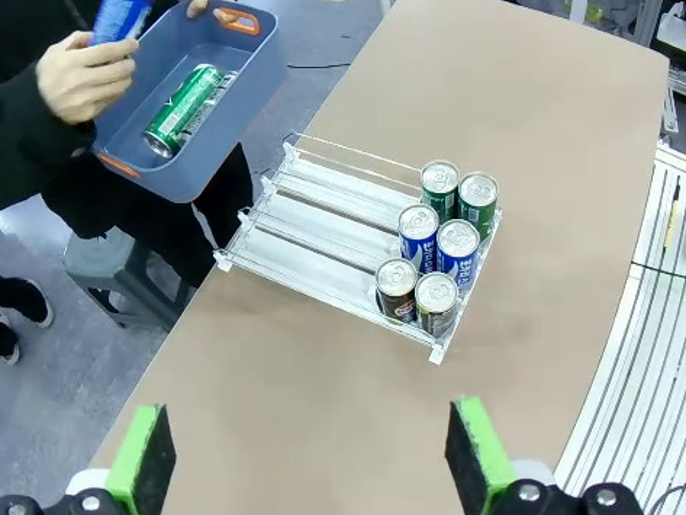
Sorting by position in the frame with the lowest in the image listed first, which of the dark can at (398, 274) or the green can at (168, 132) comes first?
the dark can
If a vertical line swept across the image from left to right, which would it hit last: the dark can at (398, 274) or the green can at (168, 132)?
the dark can
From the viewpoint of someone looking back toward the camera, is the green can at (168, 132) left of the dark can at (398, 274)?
no
